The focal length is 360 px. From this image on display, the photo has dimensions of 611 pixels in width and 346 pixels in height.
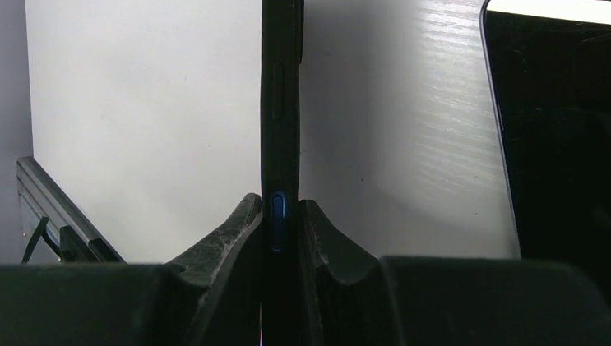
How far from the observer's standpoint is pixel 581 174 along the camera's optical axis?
0.376 ft

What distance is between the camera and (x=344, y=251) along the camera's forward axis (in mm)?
89

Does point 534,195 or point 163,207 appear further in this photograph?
point 163,207

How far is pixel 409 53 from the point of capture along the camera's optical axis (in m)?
0.15

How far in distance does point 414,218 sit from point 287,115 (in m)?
0.08

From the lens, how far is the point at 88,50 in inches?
12.80

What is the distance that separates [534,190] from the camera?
0.12 m

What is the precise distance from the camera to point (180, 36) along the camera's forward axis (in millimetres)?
235

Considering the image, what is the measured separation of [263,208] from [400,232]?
77 millimetres

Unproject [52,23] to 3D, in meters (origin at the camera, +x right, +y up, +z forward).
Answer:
(-0.279, 0.165, 0.368)

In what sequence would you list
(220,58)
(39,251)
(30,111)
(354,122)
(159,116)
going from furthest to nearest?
(30,111)
(39,251)
(159,116)
(220,58)
(354,122)

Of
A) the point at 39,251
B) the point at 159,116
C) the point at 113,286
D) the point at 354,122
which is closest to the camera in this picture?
the point at 113,286

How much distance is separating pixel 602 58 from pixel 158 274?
0.433 ft

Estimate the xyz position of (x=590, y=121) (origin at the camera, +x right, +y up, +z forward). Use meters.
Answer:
(0.087, 0.016, 0.111)

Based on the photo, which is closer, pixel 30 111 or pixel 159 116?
pixel 159 116

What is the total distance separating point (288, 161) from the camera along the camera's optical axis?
0.11m

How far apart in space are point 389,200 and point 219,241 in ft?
0.30

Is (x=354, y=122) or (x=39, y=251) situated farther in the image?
(x=39, y=251)

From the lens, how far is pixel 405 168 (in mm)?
156

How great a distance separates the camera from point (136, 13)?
0.26 meters

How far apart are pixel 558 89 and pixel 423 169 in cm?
5.4

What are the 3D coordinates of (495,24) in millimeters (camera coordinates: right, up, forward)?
(64, 50, 120)

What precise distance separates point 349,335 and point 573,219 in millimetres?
103
